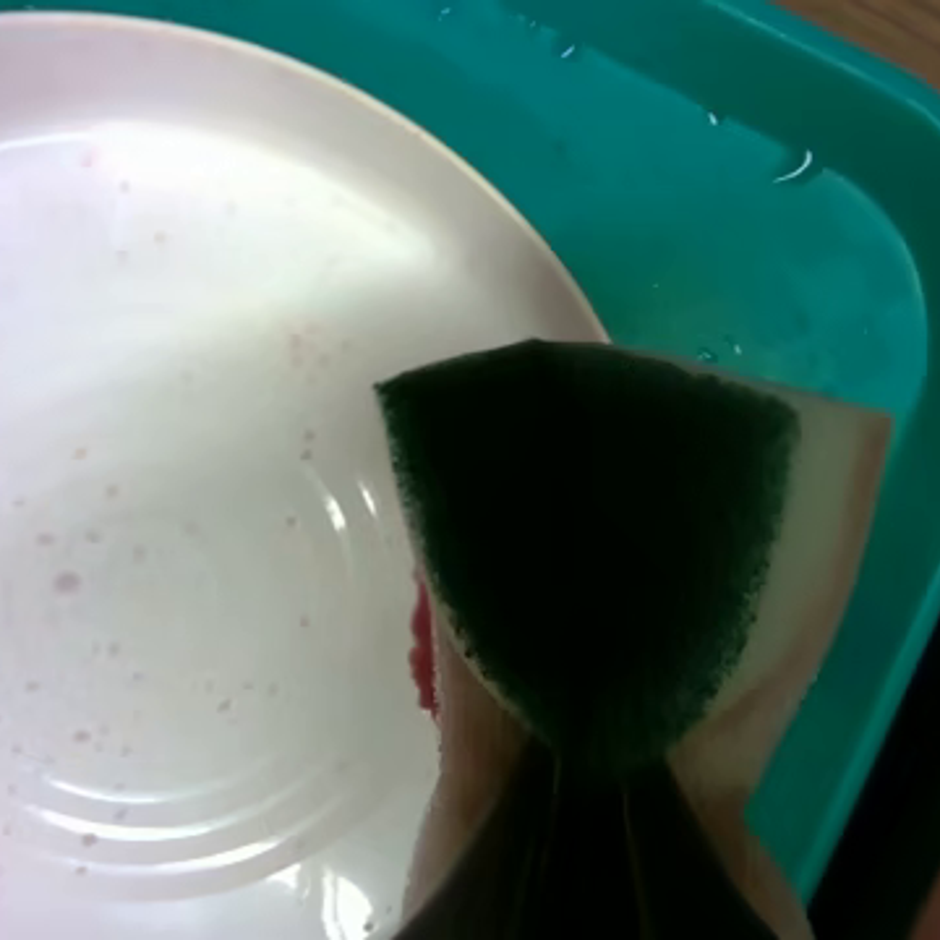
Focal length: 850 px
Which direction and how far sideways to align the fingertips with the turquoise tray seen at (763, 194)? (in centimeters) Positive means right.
3.3
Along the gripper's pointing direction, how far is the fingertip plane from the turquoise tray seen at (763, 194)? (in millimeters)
94
